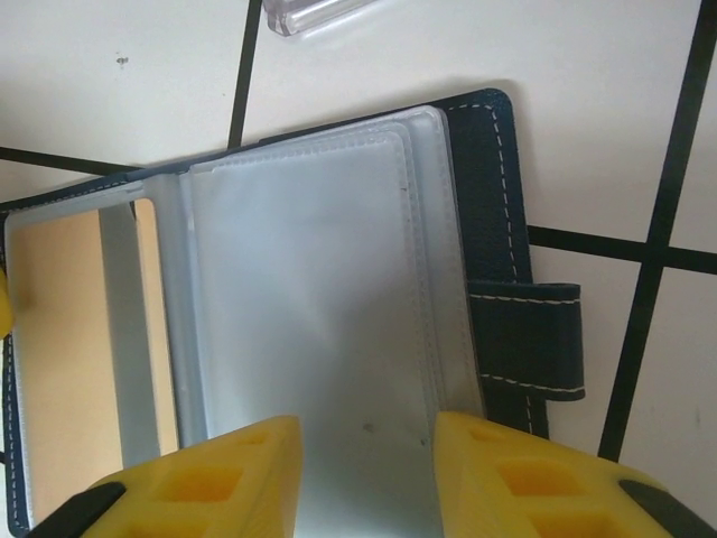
To center the wallet on the gripper's axis, what sideways and vertical motion is required? Give it in cm. Number only. Use signs: + is right and up.
=> (-0.8, 2.7)
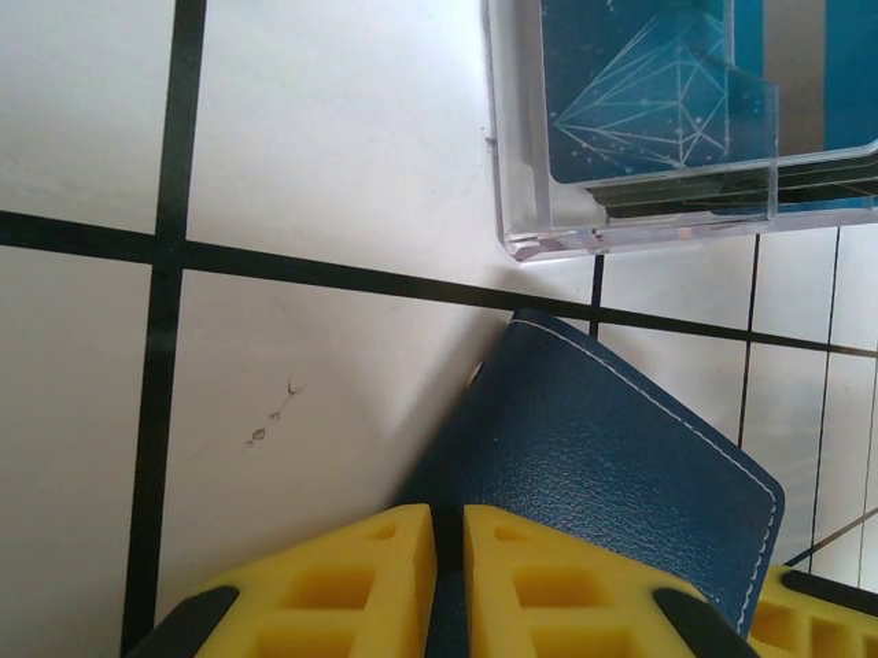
To center the wallet on the gripper's axis, what sideways and vertical motion is required? Give it in cm. Number only. Use signs: + is right and up.
=> (2.1, 1.0)
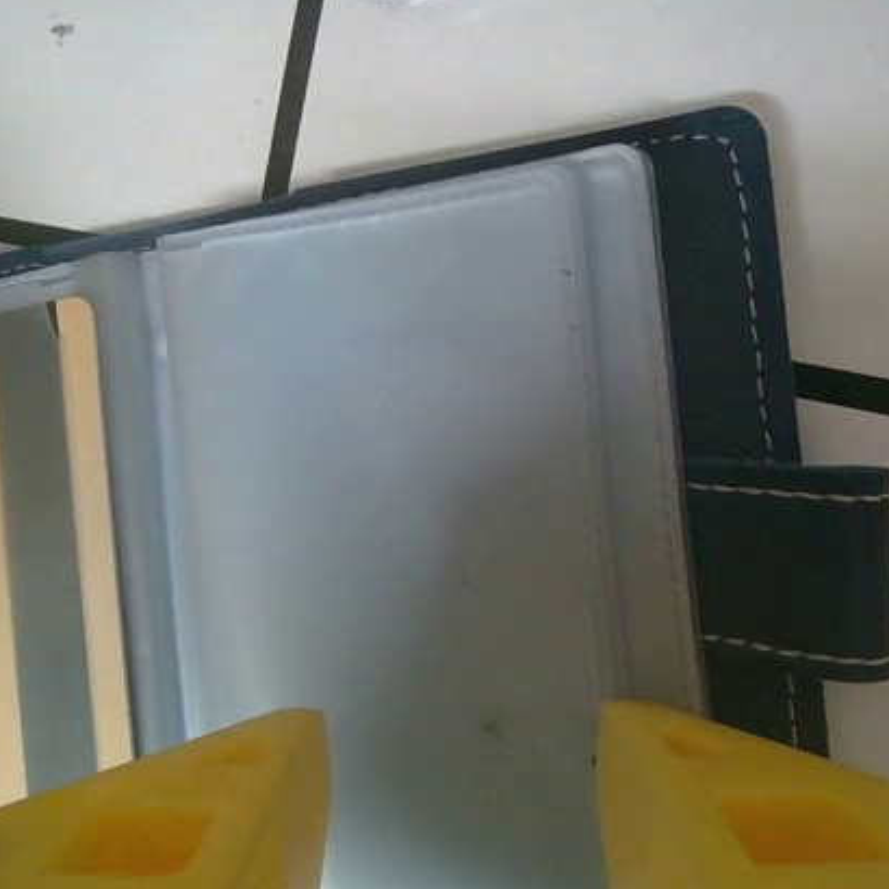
To center the wallet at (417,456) on the gripper's axis, what sideways and vertical motion is required? Give it in cm. Number only. Positive means right and up.
=> (-0.5, 2.6)
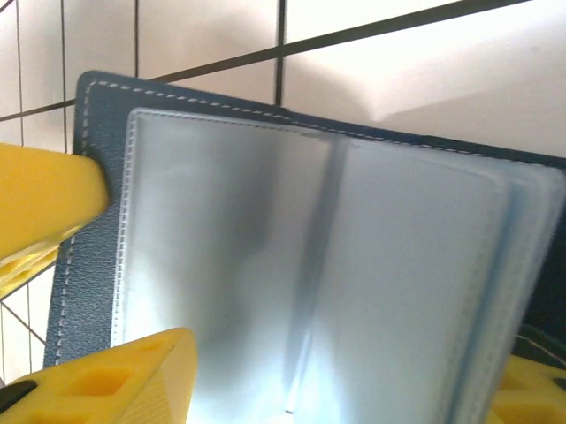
To center the wallet on the gripper's axis, what sideways and vertical motion is required? Give it in cm. Number only. Use signs: + is right and up.
=> (1.5, 1.9)
